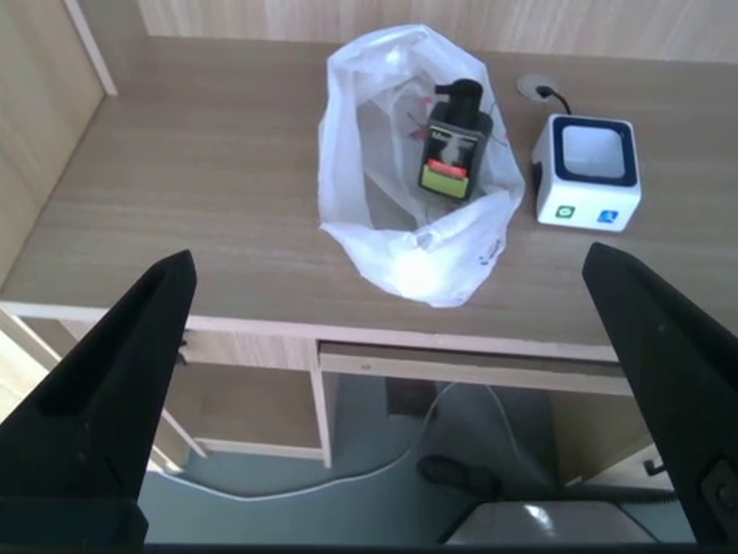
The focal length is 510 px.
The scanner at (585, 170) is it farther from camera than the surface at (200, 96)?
no
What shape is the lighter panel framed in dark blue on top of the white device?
A square with rounded corners
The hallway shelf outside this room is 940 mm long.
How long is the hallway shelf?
The hallway shelf is 940 mm long.
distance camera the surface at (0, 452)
73 millimeters
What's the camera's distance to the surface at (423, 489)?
1066 millimeters
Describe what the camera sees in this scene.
The camera looks down at a wood-toned desk with an open white plastic bag holding a dark pump bottle, and a small white device to its right. Below the desktop are open shelving and a grey floor with a pale cable running across it. Two dark gripper fingers reach in from the left and right sides.
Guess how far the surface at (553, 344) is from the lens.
492 millimeters
